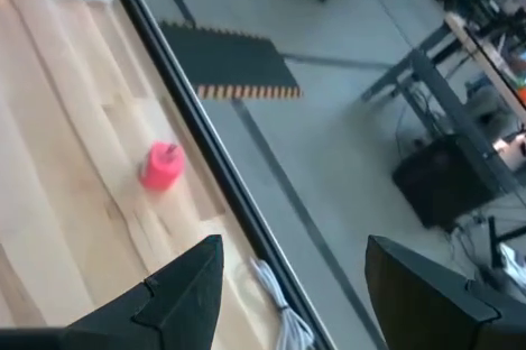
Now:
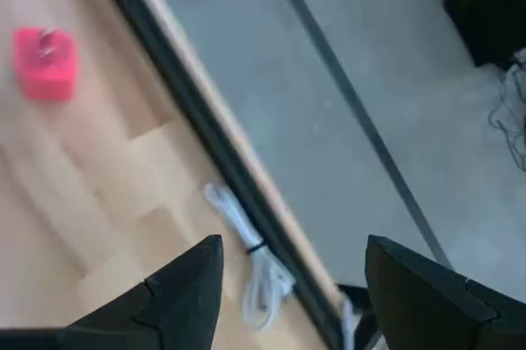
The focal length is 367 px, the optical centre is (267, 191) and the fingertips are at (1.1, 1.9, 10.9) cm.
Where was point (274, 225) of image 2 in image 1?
[297, 293]
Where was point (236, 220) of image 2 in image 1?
[270, 285]
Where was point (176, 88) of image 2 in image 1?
[229, 192]
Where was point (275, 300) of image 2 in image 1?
[301, 349]
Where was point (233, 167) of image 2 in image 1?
[268, 245]
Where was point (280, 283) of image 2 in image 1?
[304, 333]
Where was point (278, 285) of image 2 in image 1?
[303, 335]
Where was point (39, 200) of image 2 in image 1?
[142, 250]
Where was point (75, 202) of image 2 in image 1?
[164, 256]
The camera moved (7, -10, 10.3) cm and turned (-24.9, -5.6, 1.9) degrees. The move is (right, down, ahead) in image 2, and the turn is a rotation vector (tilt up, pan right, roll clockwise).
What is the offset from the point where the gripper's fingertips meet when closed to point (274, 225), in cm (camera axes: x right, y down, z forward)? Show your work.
Match in image 1: (297, 293)
Lens distortion: small
Without the rotation = (297, 293) rotated by (24.9, 5.6, -1.9) degrees = (334, 129)
Shift in y = 129 - 225 = -96 px
Pixels from centre = 129 - 191 = -62 px
Depth = (focal length × move down - pixels from centre × move ahead) / shift = (367 × (-10) - (-62) × 10.3) / (-96) = (-3670 - (-638.6)) / (-96) = -3031.4 / (-96) = 31.6 cm
Right of the camera = (x - centre x) × depth / focal length = (274 - 267) × 31.6 / 367 = 0.6 cm
Down from the camera = (y - centre y) × depth / focal length = (225 - 191) × 31.6 / 367 = 2.9 cm
Offset = (right, down, depth) - fingertips = (0.6, 2.9, 31.6) - (1.1, 1.9, 10.9) = (-0.5, 1.0, 20.7) cm
Between the fingers? no
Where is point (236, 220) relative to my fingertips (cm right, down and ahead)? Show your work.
Match in image 1: (270, 285)
Lens distortion: small
Without the rotation = (270, 285) rotated by (24.9, 5.6, -1.9) degrees = (307, 122)
Shift in y = 122 - 220 = -98 px
Pixels from centre = 122 - 191 = -69 px
Depth = (focal length × move down - pixels from centre × move ahead) / shift = (367 × (-10) - (-69) × 10.3) / (-98) = (-3670 - (-710.7)) / (-98) = -2959.3 / (-98) = 30.2 cm
Right of the camera = (x - centre x) × depth / focal length = (236 - 267) × 30.2 / 367 = -2.6 cm
Down from the camera = (y - centre y) × depth / focal length = (220 - 191) × 30.2 / 367 = 2.4 cm
Offset = (right, down, depth) - fingertips = (-2.6, 2.4, 30.2) - (1.1, 1.9, 10.9) = (-3.7, 0.5, 19.3) cm
Between the fingers? no
